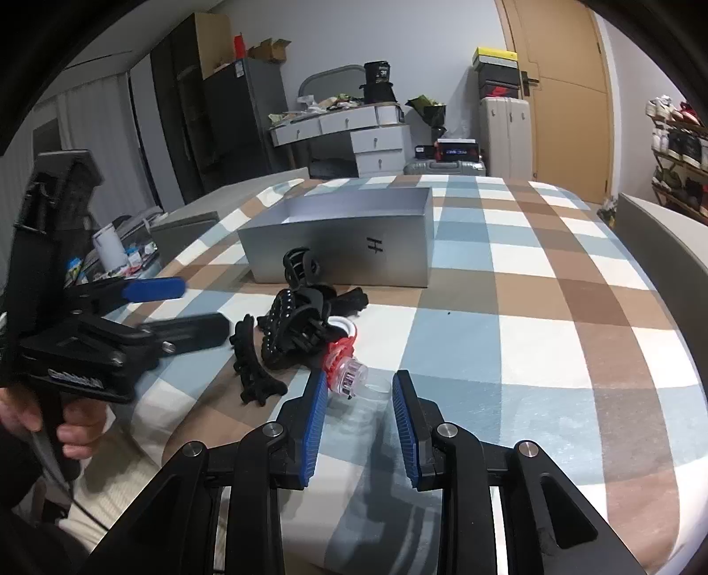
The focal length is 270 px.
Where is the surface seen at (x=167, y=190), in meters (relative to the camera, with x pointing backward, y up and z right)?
(-2.280, 1.300, -2.171)

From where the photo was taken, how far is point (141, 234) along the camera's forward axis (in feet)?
4.059

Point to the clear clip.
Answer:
[350, 374]

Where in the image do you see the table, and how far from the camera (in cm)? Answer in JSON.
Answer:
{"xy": [531, 310], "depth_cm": 18.1}

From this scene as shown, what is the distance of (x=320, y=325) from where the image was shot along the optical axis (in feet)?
0.537

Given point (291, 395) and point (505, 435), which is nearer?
point (505, 435)

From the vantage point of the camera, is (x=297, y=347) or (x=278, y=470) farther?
(x=297, y=347)

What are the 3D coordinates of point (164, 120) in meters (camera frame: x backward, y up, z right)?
(-1.735, 1.914, -2.013)

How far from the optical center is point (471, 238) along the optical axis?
28.8cm

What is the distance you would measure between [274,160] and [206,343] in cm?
217.0

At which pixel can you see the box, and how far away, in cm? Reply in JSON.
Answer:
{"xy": [345, 230], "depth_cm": 21.3}

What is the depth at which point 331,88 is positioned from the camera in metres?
1.651

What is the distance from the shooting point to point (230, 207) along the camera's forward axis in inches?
19.75

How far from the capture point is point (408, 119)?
1.671 meters

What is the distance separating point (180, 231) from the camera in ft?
1.861

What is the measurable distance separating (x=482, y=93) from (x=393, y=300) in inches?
76.08

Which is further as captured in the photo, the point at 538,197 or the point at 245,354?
the point at 538,197

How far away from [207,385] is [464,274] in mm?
232

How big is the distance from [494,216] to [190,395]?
40.8 centimetres

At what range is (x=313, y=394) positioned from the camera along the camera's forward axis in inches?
3.84
